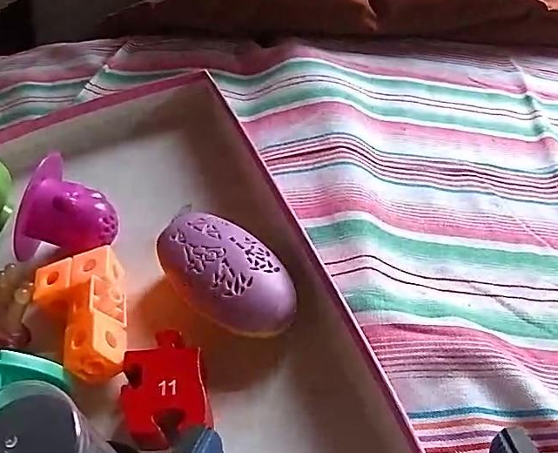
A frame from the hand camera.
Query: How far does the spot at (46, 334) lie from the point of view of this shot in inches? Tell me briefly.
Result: Looks like 8.8 in.
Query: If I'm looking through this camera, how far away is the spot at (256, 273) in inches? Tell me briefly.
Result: Roughly 8.3 in from the viewpoint.
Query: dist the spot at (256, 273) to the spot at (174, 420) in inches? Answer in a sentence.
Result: That's roughly 2.6 in.
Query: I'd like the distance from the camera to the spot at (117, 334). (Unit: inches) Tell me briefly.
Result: Roughly 8.1 in from the viewpoint.
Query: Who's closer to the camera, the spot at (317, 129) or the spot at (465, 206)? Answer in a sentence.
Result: The spot at (465, 206) sits closer.
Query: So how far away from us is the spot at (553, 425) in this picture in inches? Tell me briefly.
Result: Roughly 6.8 in from the viewpoint.
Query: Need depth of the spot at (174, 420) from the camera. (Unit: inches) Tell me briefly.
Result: Maybe 7.1 in.
